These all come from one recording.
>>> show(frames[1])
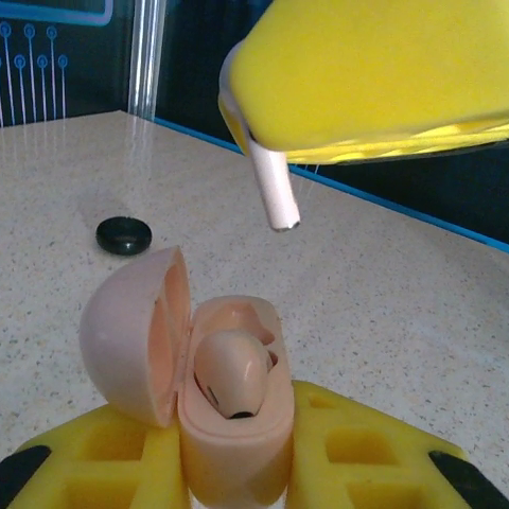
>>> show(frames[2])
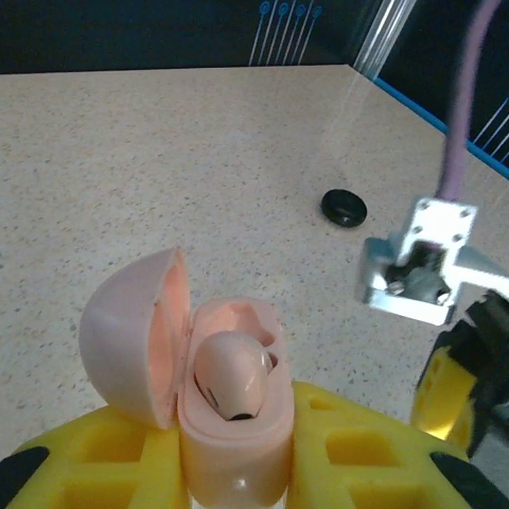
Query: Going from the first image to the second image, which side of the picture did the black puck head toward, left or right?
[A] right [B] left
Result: A
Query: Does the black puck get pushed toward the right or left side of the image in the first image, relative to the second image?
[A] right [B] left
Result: B
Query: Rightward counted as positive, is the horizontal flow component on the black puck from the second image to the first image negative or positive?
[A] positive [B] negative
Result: B
